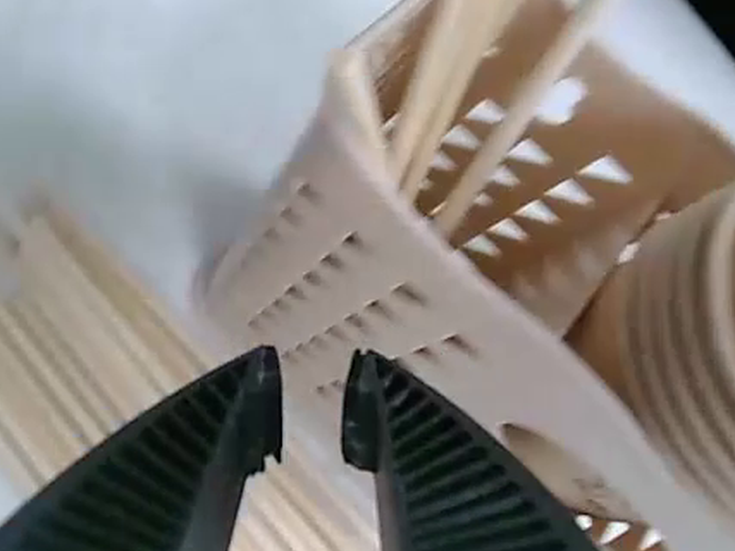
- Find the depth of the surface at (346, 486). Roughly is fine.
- Roughly 288 millimetres
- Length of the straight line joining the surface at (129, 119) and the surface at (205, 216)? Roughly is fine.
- Roughly 48 millimetres
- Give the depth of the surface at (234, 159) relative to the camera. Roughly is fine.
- Roughly 311 millimetres
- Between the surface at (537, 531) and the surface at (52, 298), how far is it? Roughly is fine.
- Roughly 221 millimetres
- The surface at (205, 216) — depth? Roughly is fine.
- Roughly 299 millimetres
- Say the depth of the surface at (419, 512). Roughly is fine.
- Roughly 94 millimetres
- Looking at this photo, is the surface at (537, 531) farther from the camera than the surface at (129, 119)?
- No
